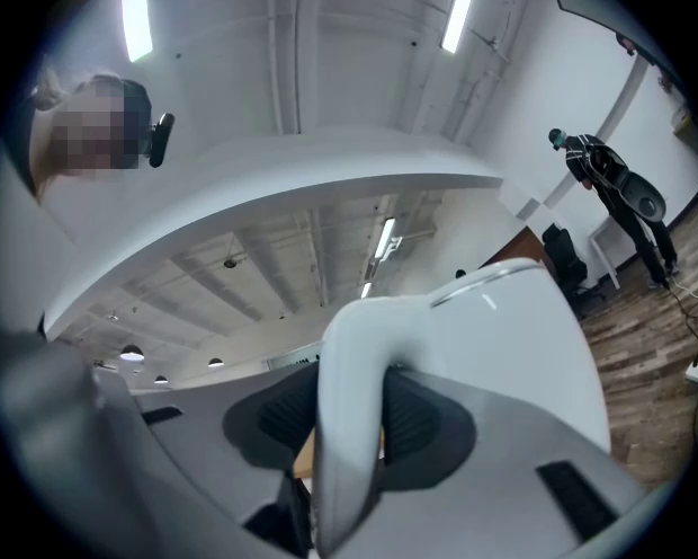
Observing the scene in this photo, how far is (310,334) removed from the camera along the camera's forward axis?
6.618 metres

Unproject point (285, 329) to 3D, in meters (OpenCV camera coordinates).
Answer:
(-2.611, 2.052, 6.596)

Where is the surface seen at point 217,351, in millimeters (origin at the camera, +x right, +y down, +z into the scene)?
(-5524, 2994, 5836)

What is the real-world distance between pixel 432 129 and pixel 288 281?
4932 millimetres

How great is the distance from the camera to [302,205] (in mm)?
1273

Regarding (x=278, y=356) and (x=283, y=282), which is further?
(x=278, y=356)

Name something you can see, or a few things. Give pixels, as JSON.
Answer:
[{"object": "curved white handle", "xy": [348, 374]}]

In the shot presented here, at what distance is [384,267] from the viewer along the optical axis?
195.40 inches

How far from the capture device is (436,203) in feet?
11.755

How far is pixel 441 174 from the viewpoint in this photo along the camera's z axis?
1.488m

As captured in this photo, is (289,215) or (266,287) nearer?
(289,215)

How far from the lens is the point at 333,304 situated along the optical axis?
732.6 cm

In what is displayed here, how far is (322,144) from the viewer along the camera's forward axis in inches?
61.90

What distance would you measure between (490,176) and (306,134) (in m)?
2.543

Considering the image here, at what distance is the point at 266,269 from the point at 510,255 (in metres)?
5.352

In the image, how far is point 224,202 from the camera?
104.2cm

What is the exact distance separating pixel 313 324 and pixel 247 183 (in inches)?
245.99

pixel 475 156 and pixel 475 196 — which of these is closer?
pixel 475 156
